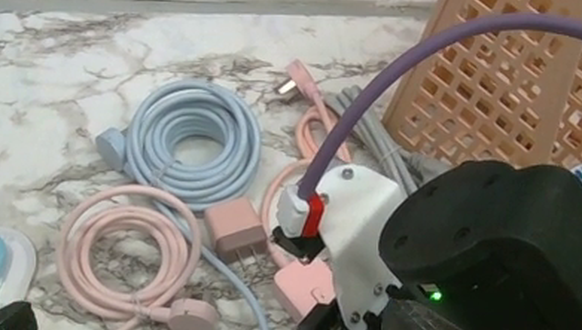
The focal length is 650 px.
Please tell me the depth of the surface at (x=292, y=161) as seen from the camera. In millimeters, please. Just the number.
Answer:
609
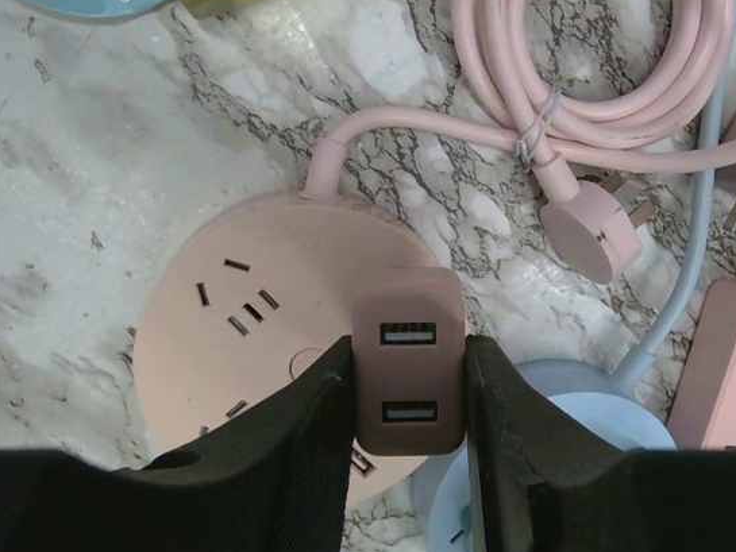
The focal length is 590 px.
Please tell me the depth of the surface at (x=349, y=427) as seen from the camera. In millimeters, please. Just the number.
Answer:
121
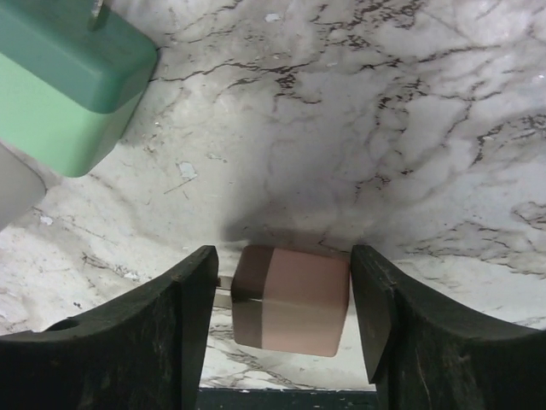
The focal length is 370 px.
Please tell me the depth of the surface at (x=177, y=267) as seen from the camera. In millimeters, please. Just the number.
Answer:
117
